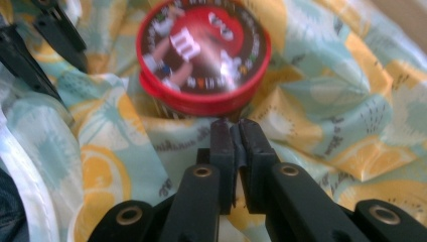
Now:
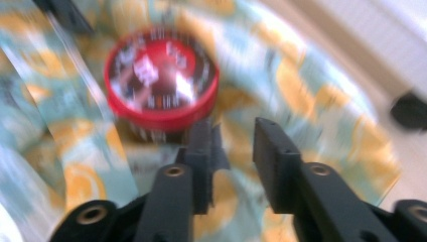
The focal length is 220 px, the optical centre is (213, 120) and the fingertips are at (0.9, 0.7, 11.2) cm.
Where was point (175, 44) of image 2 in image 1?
[219, 12]
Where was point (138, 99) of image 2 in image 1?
[176, 76]
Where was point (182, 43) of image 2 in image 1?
[227, 10]
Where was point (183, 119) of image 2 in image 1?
[227, 103]
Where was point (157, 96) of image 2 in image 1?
[198, 75]
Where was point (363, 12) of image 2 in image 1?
out of view
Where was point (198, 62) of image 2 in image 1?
[247, 35]
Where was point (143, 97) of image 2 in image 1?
[182, 74]
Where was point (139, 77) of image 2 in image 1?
[177, 50]
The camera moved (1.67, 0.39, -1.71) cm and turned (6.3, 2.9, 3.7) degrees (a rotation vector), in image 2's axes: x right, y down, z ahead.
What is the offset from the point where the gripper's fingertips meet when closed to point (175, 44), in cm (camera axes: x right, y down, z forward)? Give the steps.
In image 1: (219, 12)
Lens distortion: small
Without the rotation = (219, 12) rotated by (-6.3, -2.9, -3.7) degrees = (202, 41)
Shift in x = 202 - 175 = 27 px
Pixels from centre = 202 - 213 = -11 px
Depth = (focal length · move right - pixels from centre · move ahead) / shift = (220 · 1.67 - (-11) · (-1.71)) / 27 = (367.4 - 18.81) / 27 = 348.59 / 27 = 12.9 cm
Right of the camera = (x - centre x) · depth / focal length = (175 - 213) · 12.9 / 220 = -2.2 cm
Down from the camera = (y - centre y) · depth / focal length = (44 - 120) · 12.9 / 220 = -4.5 cm
From the fingertips = (right, down, depth) - fingertips = (-2.2, -4.5, 12.9) - (0.9, 0.7, 11.2) = (-3.1, -5.2, 1.7) cm
Would closing now pinch that exact spot? no
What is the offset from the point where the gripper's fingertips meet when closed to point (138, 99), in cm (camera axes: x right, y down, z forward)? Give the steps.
In image 1: (176, 76)
Lens distortion: small
Without the rotation = (176, 76) rotated by (-6.3, -2.9, -3.7) degrees = (163, 103)
Shift in x = 163 - 138 = 25 px
Pixels from centre = 163 - 213 = -50 px
Depth = (focal length · move right - pixels from centre · move ahead) / shift = (220 · 1.67 - (-50) · (-1.71)) / 25 = (367.4 - 85.5) / 25 = 281.9 / 25 = 11.3 cm
Right of the camera = (x - centre x) · depth / focal length = (138 - 213) · 11.3 / 220 = -3.9 cm
Down from the camera = (y - centre y) · depth / focal length = (99 - 120) · 11.3 / 220 = -1.1 cm
From the fingertips = (right, down, depth) - fingertips = (-3.9, -1.1, 11.3) - (0.9, 0.7, 11.2) = (-4.8, -1.8, 0.1) cm
Would closing now pinch that exact spot? maybe
